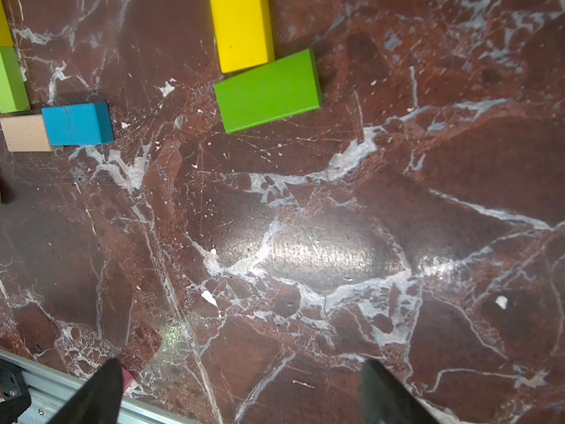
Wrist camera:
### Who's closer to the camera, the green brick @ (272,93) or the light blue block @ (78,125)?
the green brick

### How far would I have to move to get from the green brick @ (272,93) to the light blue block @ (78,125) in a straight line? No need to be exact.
16 centimetres

